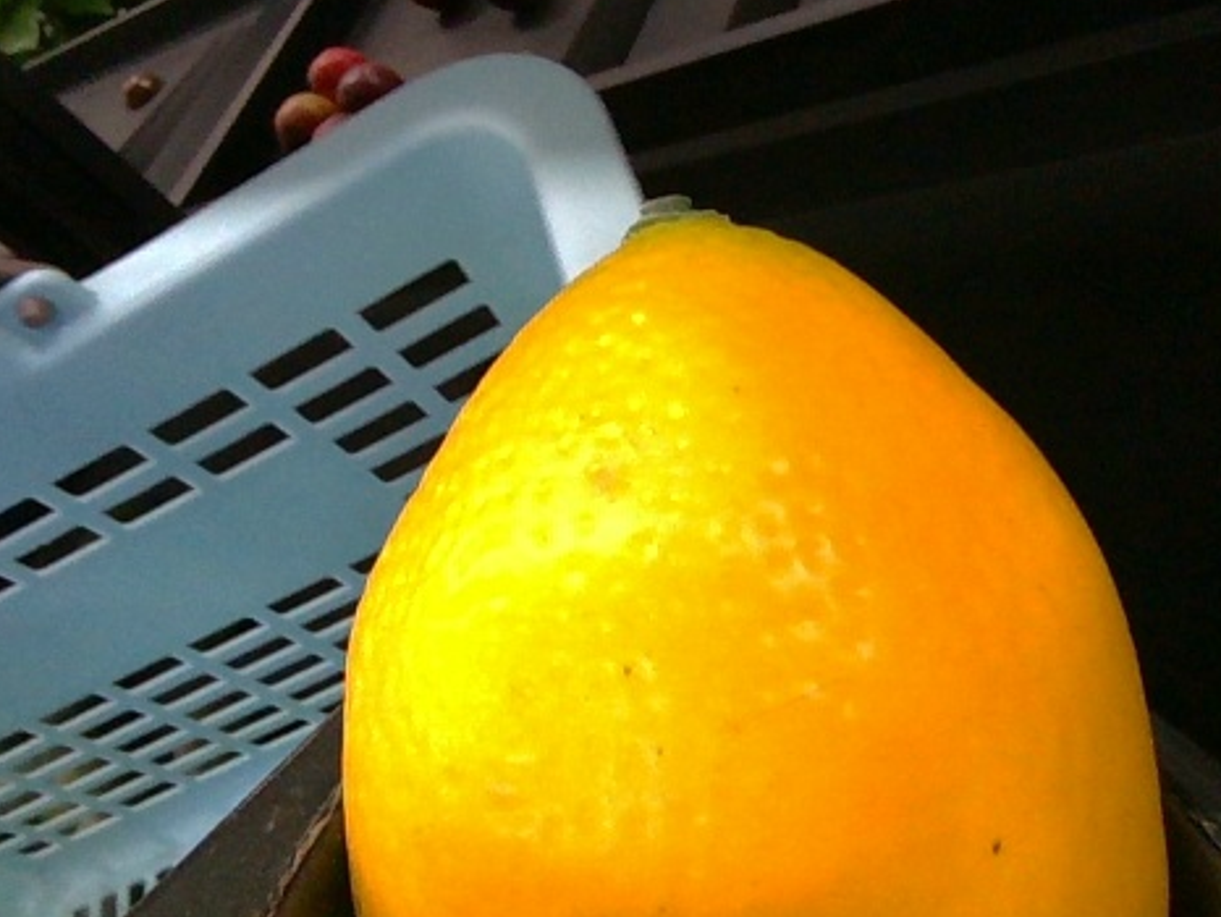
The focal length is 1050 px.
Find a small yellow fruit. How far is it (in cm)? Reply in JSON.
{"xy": [753, 776], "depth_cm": 5.9}
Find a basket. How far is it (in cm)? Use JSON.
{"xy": [113, 499], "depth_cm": 25.5}
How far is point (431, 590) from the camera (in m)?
0.070
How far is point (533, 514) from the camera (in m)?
0.066
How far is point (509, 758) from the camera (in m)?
0.062
